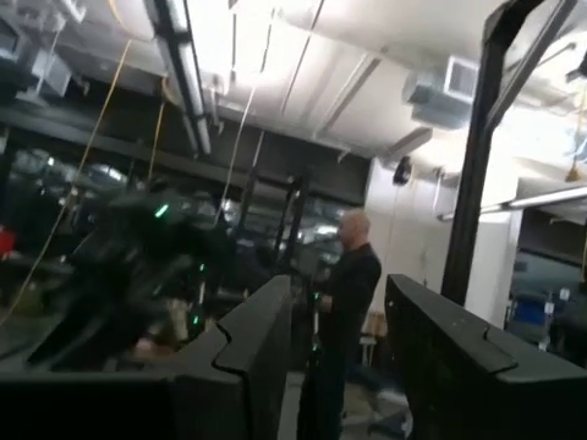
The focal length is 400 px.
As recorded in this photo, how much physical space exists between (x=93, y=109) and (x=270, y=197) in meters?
2.325

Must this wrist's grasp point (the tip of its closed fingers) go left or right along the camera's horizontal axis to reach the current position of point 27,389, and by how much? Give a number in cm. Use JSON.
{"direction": "left", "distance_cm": 3.8}

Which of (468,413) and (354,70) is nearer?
(468,413)

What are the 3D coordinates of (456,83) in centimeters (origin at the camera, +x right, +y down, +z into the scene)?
(112.5, -93.9, 268.6)

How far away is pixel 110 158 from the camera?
4.688 metres

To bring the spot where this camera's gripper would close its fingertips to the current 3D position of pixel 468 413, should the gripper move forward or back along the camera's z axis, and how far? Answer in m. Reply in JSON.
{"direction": "back", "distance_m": 0.046}

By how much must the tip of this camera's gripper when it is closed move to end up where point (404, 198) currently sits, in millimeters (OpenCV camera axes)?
(1277, -269, 4470)

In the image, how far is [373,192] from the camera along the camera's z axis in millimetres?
4624

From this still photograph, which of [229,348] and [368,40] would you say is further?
[368,40]

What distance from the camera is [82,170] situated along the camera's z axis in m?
4.621

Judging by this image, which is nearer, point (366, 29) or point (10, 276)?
point (366, 29)

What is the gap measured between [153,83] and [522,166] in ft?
13.563

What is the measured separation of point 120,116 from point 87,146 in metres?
0.510

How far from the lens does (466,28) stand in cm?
245.9

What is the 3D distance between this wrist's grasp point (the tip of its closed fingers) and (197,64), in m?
2.616

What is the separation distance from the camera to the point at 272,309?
8.1cm

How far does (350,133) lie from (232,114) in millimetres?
1411

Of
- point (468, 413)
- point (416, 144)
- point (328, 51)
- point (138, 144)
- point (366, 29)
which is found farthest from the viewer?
point (138, 144)

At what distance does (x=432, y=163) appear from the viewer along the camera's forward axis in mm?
4445

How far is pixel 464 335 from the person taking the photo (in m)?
0.069

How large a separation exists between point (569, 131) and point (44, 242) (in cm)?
513.9

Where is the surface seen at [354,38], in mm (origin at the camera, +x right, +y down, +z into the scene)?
(441, -1318, 2865)

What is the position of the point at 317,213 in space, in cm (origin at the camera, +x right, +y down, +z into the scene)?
(29.4, -8.1, 482.5)

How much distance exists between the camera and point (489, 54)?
0.728 meters

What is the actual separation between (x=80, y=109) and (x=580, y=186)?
5183 millimetres

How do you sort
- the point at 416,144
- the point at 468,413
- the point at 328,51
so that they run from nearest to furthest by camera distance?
the point at 468,413, the point at 328,51, the point at 416,144

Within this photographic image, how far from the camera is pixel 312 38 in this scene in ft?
9.845
